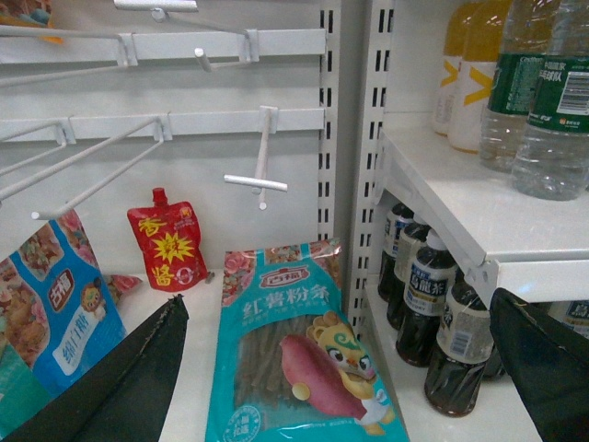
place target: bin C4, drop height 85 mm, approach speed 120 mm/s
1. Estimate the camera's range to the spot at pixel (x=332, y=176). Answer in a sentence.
In this image, the depth of the spot at pixel (x=332, y=176) is roughly 605 mm.
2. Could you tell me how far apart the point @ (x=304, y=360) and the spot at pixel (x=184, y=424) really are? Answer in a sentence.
The straight-line distance between the point @ (x=304, y=360) and the spot at pixel (x=184, y=424) is 146 mm.
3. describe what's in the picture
A gripper's dark jaws reach toward a white store-style shelf unit holding snack-style packets and a red pouch on the left, with dark bottles below and larger bottles on a shelf to the right.
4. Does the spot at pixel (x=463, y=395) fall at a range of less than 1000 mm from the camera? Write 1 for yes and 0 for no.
1
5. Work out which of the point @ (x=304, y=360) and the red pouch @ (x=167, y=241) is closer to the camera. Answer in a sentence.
The nearer to the camera, of the point @ (x=304, y=360) and the red pouch @ (x=167, y=241), is the point @ (x=304, y=360).
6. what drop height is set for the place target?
The drop height is set to 85 mm.
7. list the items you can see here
A red spouted pouch, a teal packet with a cartoon squirrel, blue and red packets, dark bottles, clear bottles with green labels, yellow-orange bottles, and white shelving with hooks.
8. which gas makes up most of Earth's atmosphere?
nitrogen
